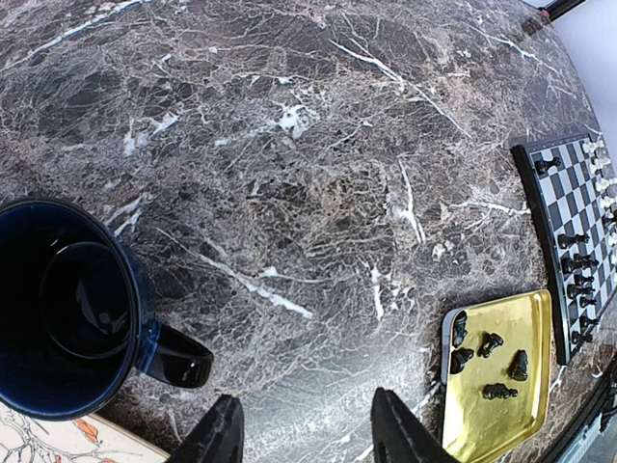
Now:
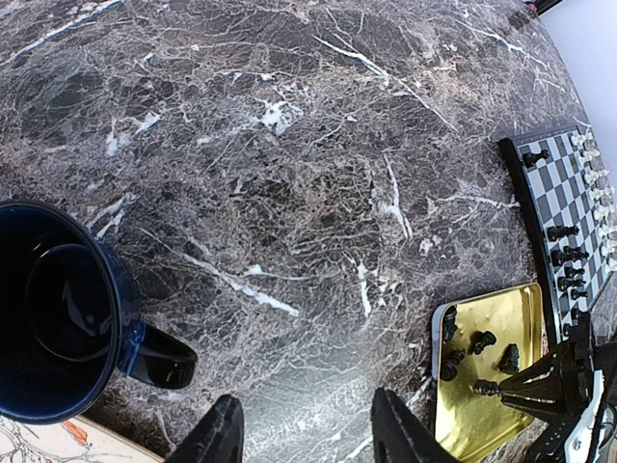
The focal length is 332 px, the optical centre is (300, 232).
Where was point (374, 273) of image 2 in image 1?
[387, 277]
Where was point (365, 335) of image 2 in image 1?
[377, 338]
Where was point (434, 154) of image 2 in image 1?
[447, 160]
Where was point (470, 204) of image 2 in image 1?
[483, 211]
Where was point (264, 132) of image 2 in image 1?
[281, 135]
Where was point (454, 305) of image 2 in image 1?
[465, 310]
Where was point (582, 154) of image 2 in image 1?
[593, 162]
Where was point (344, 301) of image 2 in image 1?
[357, 304]
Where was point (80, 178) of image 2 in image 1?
[97, 177]
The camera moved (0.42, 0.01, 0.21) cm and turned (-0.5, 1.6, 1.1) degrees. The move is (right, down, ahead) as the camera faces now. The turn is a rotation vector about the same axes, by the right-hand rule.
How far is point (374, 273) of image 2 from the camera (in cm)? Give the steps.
Same point in image 1: (387, 277)
Lens distortion: small
Without the rotation = (387, 277) rotated by (0.5, -1.6, -1.1) degrees = (378, 272)
Disparity in x = 378 − 374 = 4 px, too small to triangulate
Depth by eye ≈ 24.3 cm
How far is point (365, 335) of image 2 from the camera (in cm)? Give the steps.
Same point in image 1: (377, 338)
Lens distortion: small
Without the rotation = (377, 338) rotated by (0.5, -1.6, -1.1) degrees = (369, 333)
Disparity in x = 369 − 365 = 4 px, too small to triangulate
Depth by eye ≈ 23.4 cm
